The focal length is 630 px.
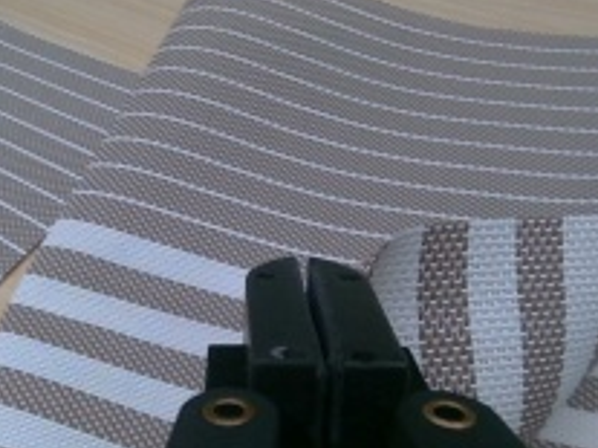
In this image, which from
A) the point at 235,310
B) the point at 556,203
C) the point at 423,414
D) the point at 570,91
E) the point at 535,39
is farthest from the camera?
the point at 535,39

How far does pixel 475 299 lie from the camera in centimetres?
14.9

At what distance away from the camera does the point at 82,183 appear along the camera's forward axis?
0.23 meters

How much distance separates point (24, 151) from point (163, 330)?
0.11 metres

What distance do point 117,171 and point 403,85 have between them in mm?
125

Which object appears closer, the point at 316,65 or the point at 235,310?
the point at 235,310

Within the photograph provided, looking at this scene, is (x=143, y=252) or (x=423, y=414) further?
(x=143, y=252)

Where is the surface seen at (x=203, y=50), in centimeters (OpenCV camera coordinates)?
(-4.1, -7.3, 26.9)

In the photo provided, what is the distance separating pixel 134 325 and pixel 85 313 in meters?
0.02

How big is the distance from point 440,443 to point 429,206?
16.8cm

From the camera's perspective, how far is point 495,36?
0.962 feet

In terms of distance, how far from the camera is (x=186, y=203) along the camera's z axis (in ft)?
0.76

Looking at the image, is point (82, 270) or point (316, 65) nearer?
point (82, 270)

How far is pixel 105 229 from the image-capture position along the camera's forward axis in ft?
0.72

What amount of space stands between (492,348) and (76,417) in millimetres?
120

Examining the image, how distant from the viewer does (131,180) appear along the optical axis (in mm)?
233

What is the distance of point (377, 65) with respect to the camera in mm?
283

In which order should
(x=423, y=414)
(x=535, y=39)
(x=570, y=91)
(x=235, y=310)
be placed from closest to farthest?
(x=423, y=414), (x=235, y=310), (x=570, y=91), (x=535, y=39)

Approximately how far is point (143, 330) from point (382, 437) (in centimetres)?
13.7

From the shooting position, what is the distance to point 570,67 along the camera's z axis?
0.908 feet

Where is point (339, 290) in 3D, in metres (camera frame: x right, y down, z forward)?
(0.006, 0.010, 0.096)

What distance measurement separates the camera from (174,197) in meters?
0.23

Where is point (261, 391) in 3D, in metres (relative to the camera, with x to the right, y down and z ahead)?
(-0.005, 0.021, 0.077)
